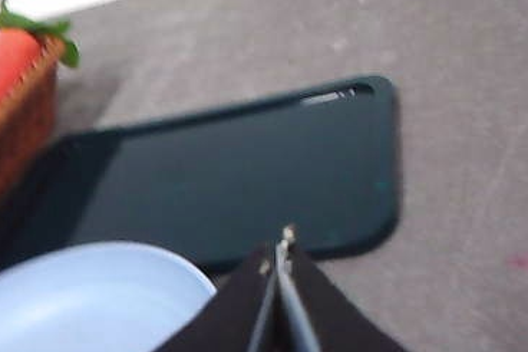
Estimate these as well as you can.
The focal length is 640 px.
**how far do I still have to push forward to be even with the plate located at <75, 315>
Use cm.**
roughly 17.5 centimetres

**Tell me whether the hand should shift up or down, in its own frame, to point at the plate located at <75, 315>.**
down

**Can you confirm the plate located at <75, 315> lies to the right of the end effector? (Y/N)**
N

